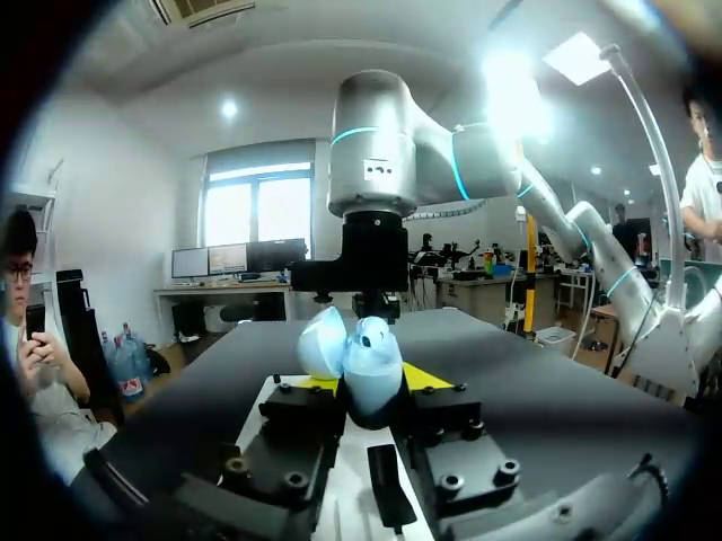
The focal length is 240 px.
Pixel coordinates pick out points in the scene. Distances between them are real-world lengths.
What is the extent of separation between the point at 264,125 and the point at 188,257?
1.740 metres

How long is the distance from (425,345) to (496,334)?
6.93 inches

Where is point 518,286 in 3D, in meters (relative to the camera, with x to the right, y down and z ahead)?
(1.165, 0.089, 1.628)

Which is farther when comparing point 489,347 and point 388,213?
point 489,347

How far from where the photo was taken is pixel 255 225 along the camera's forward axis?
264.1cm

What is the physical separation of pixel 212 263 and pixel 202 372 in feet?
7.689

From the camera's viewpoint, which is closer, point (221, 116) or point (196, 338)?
point (196, 338)

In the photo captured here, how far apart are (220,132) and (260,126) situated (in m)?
0.516

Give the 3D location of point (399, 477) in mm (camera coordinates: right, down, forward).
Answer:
(23, 161, 138)

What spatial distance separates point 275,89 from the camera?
1690mm

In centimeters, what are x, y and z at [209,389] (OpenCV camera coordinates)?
(-24.0, 16.8, 26.1)

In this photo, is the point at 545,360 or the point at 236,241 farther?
the point at 236,241

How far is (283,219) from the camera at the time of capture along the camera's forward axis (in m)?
2.700

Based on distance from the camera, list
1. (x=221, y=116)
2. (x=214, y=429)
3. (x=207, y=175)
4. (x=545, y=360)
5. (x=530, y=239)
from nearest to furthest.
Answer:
1. (x=214, y=429)
2. (x=545, y=360)
3. (x=530, y=239)
4. (x=221, y=116)
5. (x=207, y=175)

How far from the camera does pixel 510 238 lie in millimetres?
2909

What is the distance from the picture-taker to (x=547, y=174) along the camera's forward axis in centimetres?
278.0

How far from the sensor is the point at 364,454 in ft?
0.549

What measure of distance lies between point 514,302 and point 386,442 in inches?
71.43

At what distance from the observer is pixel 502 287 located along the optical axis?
156.3cm

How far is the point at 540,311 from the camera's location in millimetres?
1686

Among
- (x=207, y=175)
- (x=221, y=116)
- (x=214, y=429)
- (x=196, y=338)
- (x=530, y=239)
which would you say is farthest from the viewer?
(x=207, y=175)

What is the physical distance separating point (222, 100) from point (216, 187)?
1.231 metres

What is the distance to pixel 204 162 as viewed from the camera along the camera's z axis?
7.625ft
